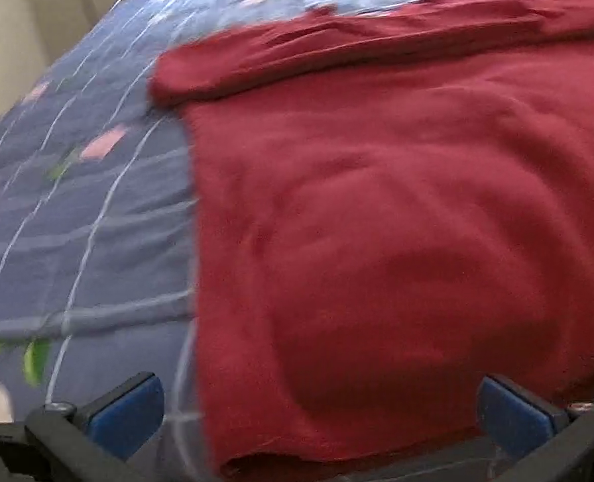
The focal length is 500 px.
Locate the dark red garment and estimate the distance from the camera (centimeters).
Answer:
(448, 211), 23.1 centimeters

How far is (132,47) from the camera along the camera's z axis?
633 millimetres

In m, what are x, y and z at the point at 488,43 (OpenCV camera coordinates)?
(0.170, -0.180, 0.396)

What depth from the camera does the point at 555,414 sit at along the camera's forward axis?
0.307 feet

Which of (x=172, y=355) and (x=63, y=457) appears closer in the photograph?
(x=63, y=457)

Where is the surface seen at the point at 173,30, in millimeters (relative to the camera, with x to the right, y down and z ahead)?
(-181, -305, 655)

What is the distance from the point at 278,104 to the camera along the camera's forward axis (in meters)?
0.369

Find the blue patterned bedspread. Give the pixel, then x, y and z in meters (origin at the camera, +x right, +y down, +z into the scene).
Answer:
[37, 211], at (-0.189, -0.023, 0.324)

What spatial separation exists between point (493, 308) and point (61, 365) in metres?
0.199

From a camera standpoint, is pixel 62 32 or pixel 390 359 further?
pixel 62 32

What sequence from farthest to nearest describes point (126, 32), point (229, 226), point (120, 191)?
point (126, 32)
point (120, 191)
point (229, 226)

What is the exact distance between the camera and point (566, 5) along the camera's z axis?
44.7 centimetres

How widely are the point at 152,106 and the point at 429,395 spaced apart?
0.363m

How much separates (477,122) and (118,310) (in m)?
0.239

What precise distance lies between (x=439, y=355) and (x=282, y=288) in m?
0.073

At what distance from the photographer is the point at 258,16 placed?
24.59 inches

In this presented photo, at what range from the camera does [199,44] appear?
1.635ft

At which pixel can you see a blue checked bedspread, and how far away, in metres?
(4,224), 0.322 metres

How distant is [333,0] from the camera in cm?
64.9

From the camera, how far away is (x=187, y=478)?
7.27 inches
